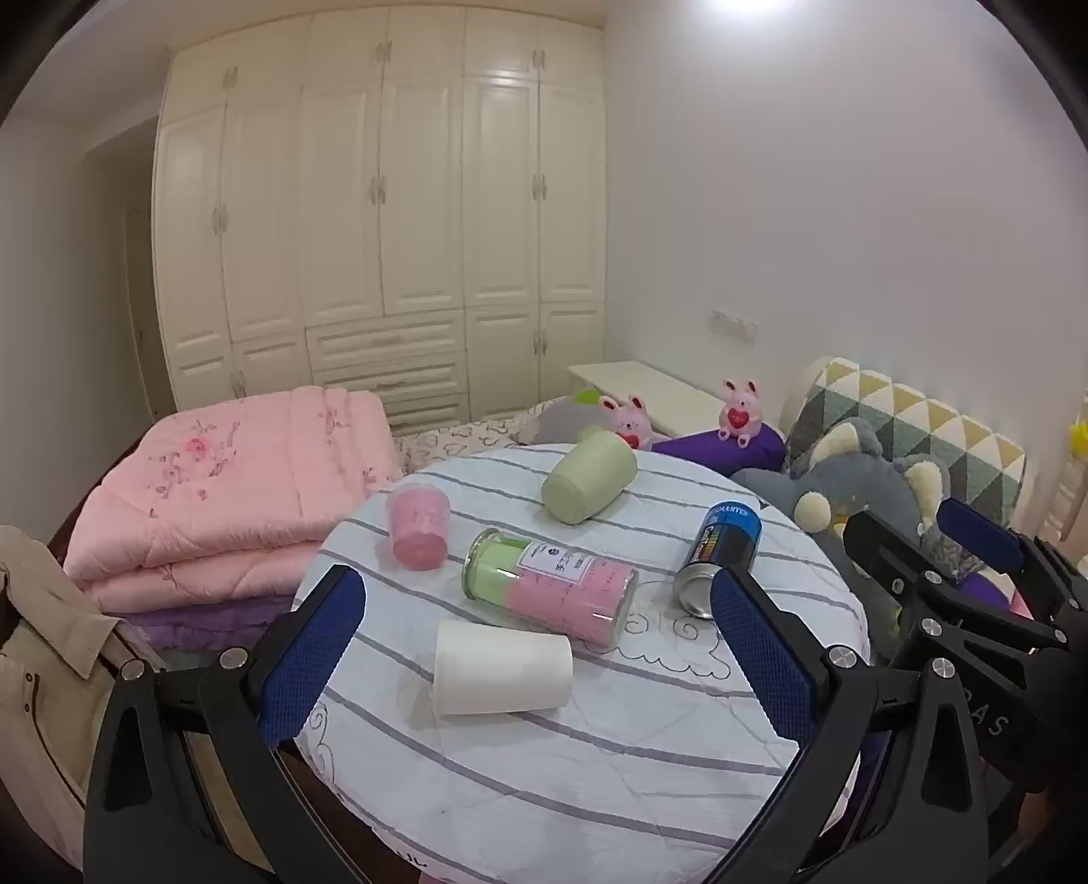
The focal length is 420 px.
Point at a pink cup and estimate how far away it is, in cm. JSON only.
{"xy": [417, 511], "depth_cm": 38.8}
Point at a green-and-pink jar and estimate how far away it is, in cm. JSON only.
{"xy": [576, 593], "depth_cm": 29.2}
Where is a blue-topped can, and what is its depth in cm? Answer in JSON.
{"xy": [731, 529], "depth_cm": 34.5}
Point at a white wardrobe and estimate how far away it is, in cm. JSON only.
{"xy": [379, 188], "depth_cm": 156.8}
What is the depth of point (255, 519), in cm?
70.9
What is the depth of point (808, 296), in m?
1.060
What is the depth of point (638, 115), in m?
1.520
